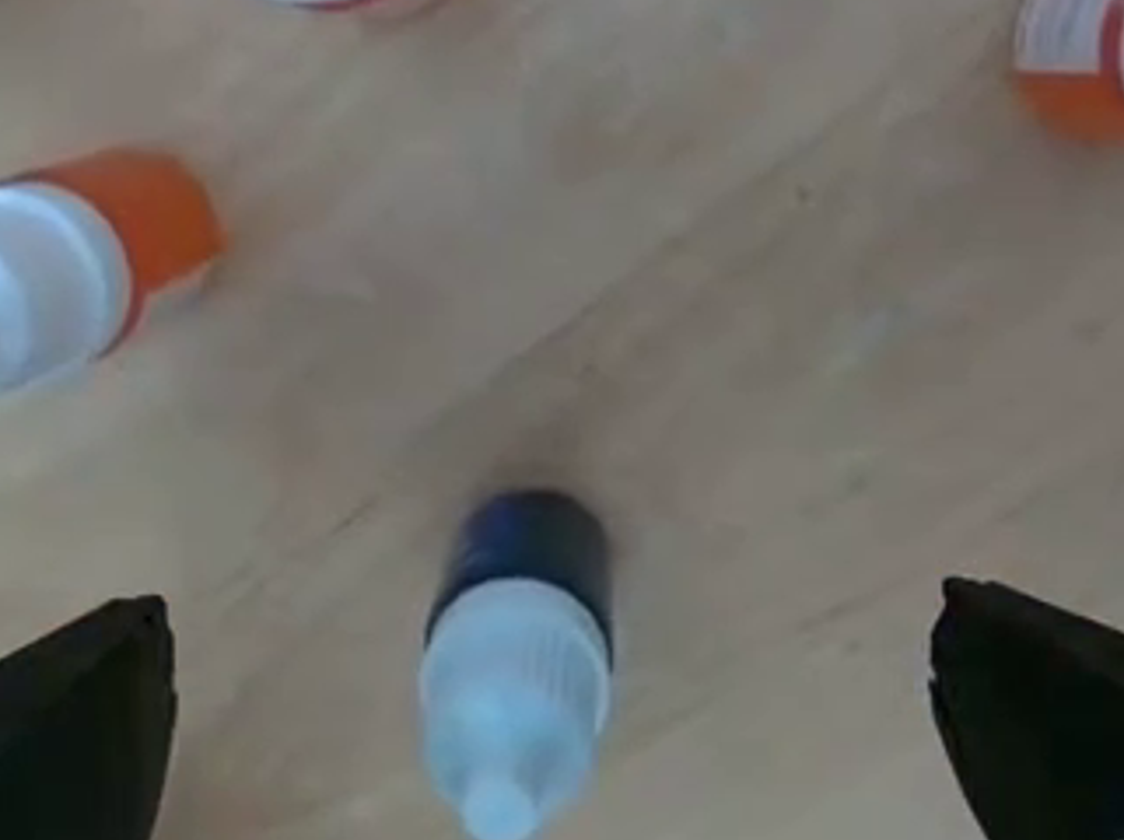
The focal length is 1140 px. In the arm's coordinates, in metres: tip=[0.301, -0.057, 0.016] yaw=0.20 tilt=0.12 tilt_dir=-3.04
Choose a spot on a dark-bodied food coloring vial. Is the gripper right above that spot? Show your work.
Dark-bodied food coloring vial: pixel (512, 663)
Where the gripper would land: (545, 614)
Error right in the picture ≈ -0.002 m
Error up in the picture ≈ 0.000 m
Picture right, in the arm's axes = (cos(yaw), sin(yaw)) = (cos(0.20), sin(0.20)) = (0.980, 0.199)
Picture up, in the arm's axes = (-sin(yaw), cos(yaw)) = (-0.199, 0.980)
Move = error right × picture right + error up × picture up = -0.002 × (0.980, 0.199) + 0.000 × (-0.199, 0.980) = (-0.002, 0.000) m
New position = tip + move = (0.301, -0.057) + (-0.002, 0.000) = (0.299, -0.057) m
Length of the move = √((-0.002)² + 0.000²) = 0.002 m
Lined up (within 0.02 m)? 0.002 < 0.02, so yes
